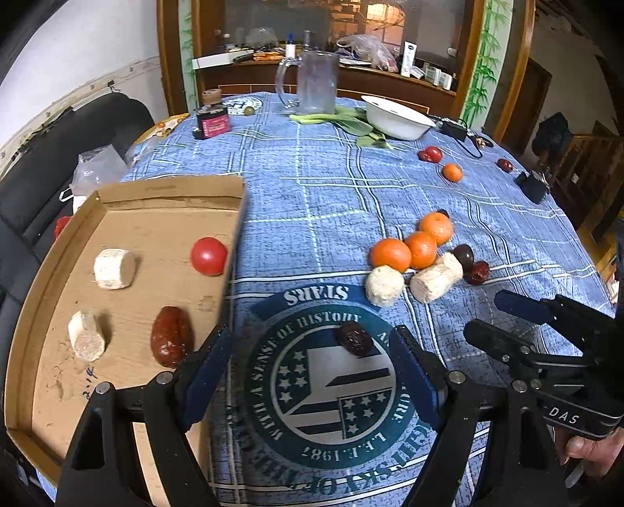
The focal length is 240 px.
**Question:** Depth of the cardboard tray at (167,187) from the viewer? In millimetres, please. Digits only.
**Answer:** 210

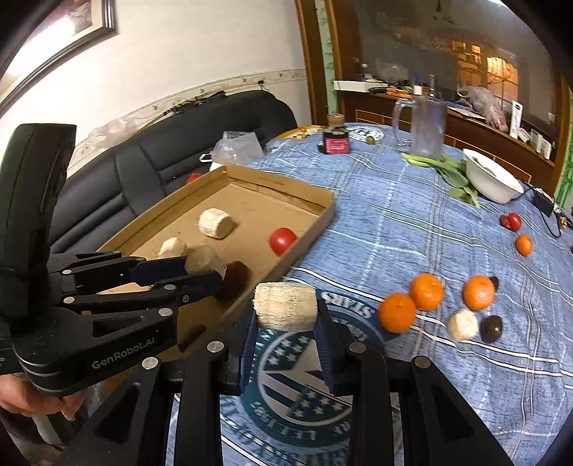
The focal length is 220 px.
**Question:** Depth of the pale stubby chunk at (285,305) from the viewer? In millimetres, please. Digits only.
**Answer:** 105

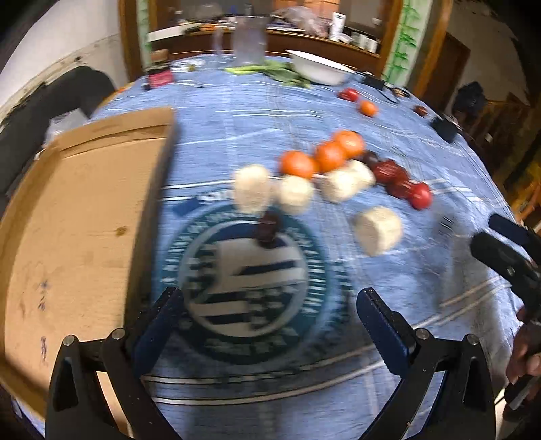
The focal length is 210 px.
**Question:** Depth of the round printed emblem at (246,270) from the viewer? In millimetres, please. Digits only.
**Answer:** 137

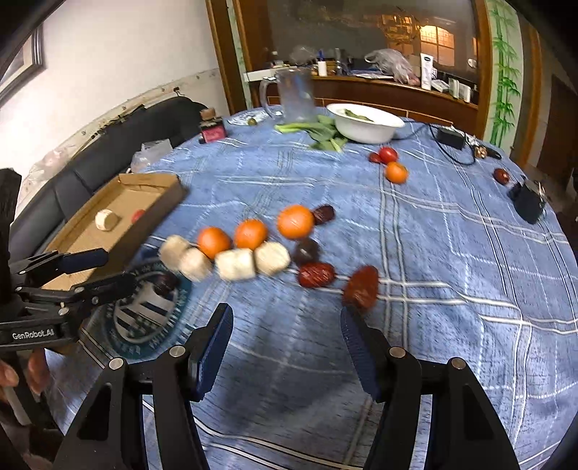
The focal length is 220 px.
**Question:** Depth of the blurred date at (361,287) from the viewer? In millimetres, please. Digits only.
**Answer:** 151

